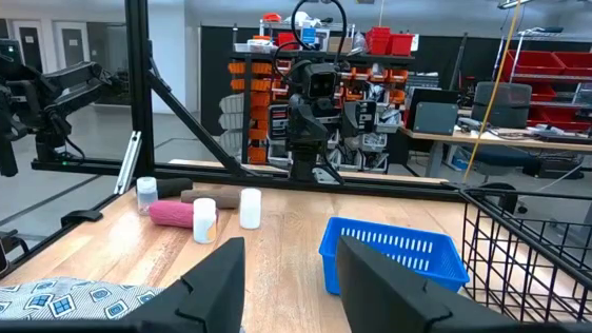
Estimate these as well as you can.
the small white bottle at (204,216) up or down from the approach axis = down
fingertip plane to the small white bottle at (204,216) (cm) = 35
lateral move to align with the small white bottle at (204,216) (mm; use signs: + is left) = +90
